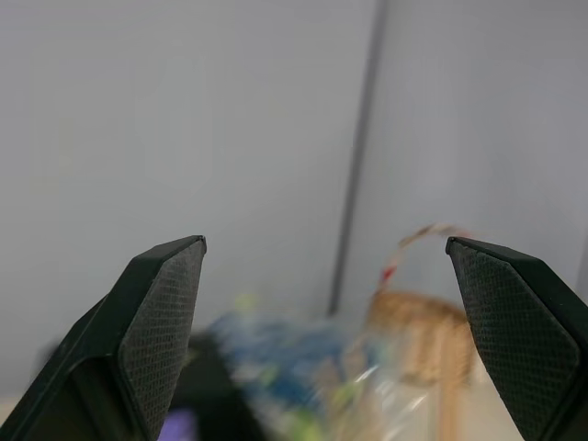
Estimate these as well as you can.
(1) Is the surface at [485, 329] in excess of 20 cm from the lens?
Solution: no
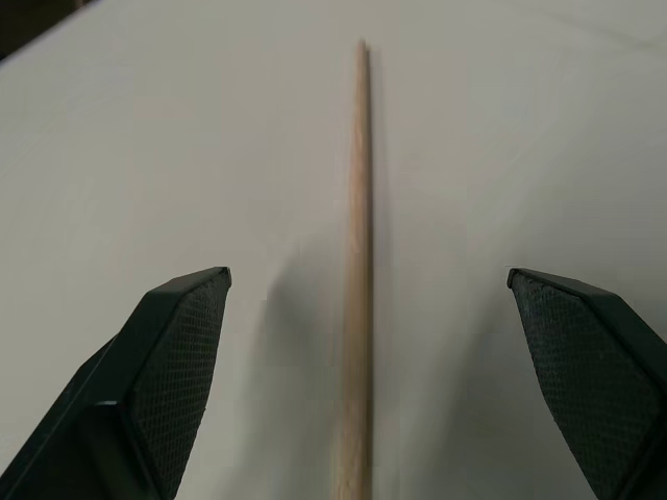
(2) Is the surface at [334, 278] in excess of 20 cm from the lens?
Solution: no
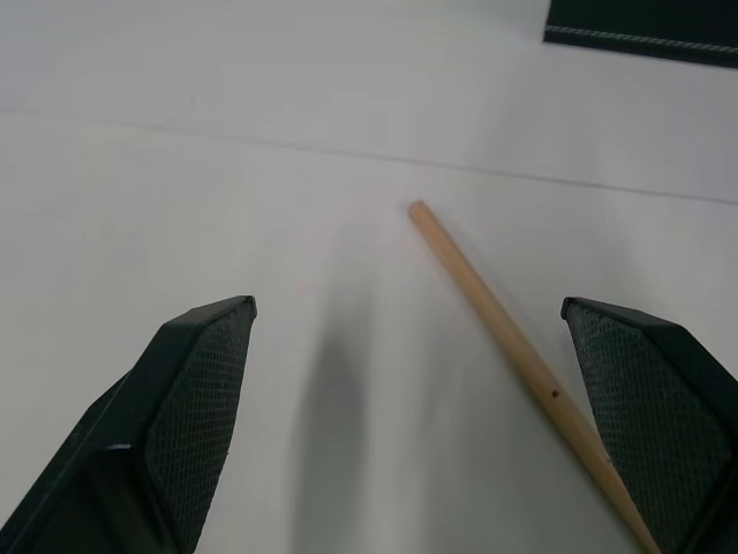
(3) Is the surface at [194, 459] in excess of 4 cm from the lens?
Solution: yes
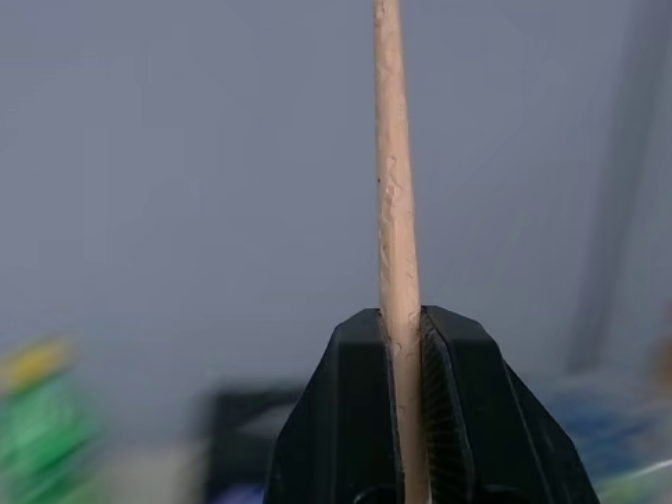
(4) Is the surface at [378, 385] in excess of 3.7 cm from the lens?
Solution: yes
